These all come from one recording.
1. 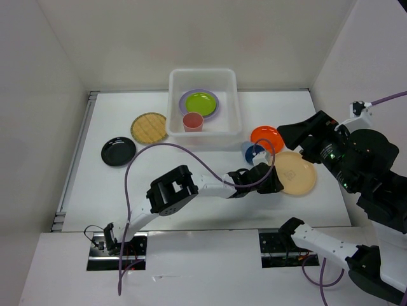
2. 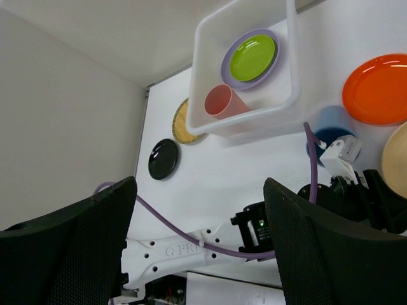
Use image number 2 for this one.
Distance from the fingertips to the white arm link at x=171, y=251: 24.5 cm.
